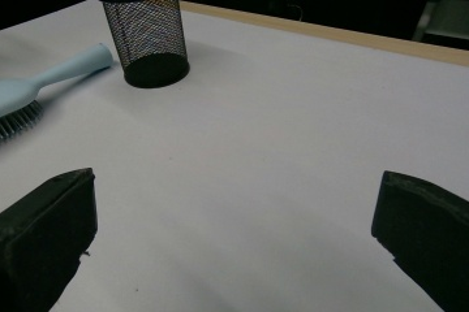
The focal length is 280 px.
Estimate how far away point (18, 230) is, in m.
0.058
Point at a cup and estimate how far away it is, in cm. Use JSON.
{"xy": [145, 24], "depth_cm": 28.4}
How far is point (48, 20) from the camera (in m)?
0.560
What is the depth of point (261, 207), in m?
0.198
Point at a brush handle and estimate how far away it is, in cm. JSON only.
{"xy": [93, 60], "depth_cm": 35.6}
